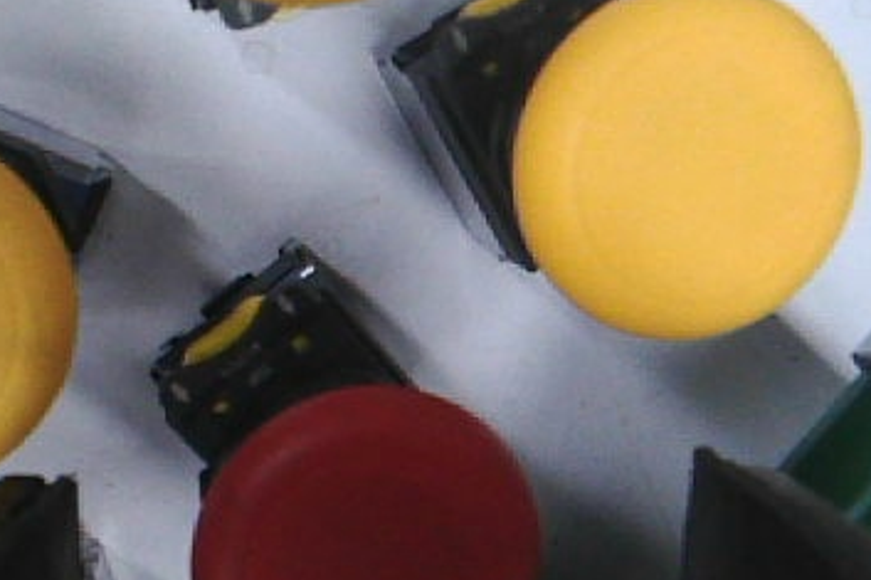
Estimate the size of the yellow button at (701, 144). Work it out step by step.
True span ~ 3.7 cm
Endpoints: (560, 286), (813, 33)
Span in the image = sqrt((813 - 560)**2 + (286 - 33)**2) = 358 px
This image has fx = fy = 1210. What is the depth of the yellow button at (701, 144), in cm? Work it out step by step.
Distance = focal length * true span / span in the image = 1210 * 3.7 / 358 = 12.5 cm
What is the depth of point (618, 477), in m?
0.219
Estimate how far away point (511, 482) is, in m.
0.132
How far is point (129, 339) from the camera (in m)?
0.197
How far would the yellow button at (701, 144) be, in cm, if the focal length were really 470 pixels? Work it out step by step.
Distance = focal length * true span / span in the image = 470 * 3.7 / 358 = 4.9 cm
